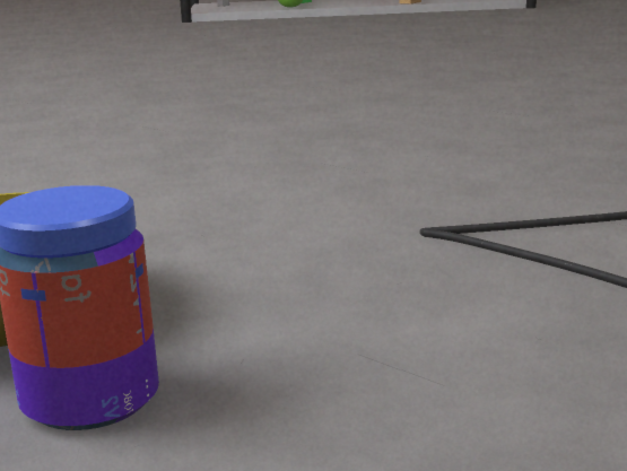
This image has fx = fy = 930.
[request] What's the depth to the jar at (x=76, y=305)? Tell me briefly.
[reply] About 39.8 cm.
[request] What's the depth to point (x=585, y=246)? Tell me briefly.
[reply] About 62.6 cm.
[request] What's the depth to point (x=578, y=362)? Tell me briefly.
[reply] About 47.1 cm.
[request] What's the depth to point (x=157, y=436)? Tell me briefly.
[reply] About 41.7 cm.
